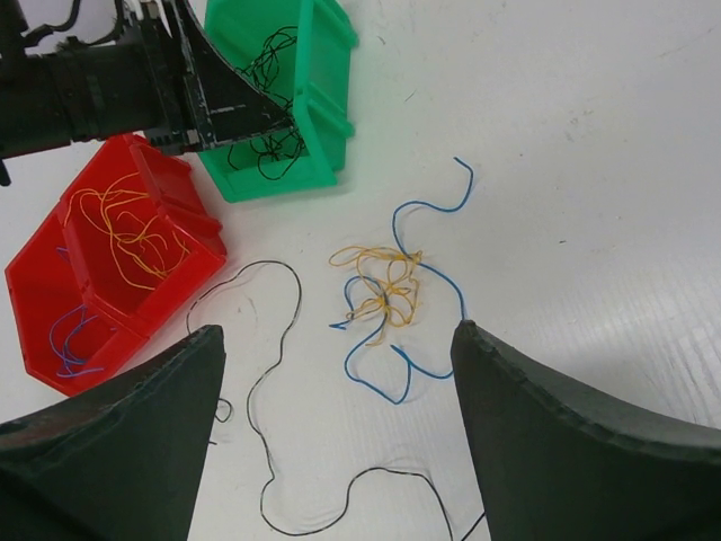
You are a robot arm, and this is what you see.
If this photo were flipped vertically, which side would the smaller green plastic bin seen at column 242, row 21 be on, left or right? Left
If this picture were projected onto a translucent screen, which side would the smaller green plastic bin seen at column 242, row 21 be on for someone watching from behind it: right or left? Right
